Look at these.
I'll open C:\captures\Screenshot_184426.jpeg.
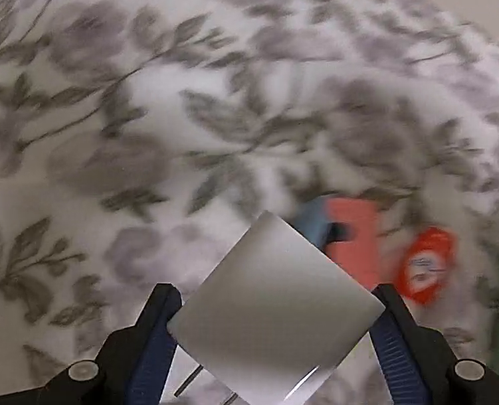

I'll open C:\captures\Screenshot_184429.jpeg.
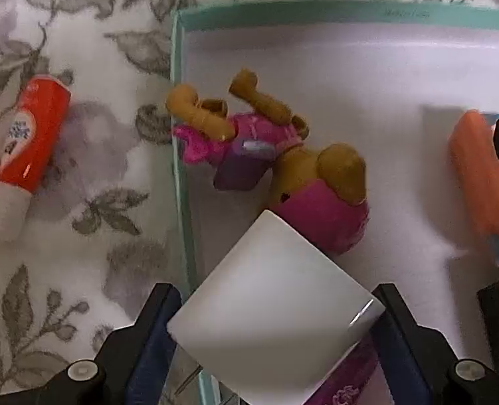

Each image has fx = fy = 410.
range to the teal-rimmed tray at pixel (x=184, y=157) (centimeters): 14.2
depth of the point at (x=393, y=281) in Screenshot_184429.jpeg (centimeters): 16.4
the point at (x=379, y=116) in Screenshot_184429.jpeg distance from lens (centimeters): 18.5
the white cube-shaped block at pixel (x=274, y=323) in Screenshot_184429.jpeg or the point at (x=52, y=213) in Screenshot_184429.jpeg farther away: point at (x=52, y=213) in Screenshot_184429.jpeg
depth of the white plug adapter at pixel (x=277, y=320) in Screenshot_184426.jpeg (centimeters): 9.5
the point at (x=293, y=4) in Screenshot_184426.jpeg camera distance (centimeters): 30.9
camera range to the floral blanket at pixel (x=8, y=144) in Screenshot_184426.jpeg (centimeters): 22.9
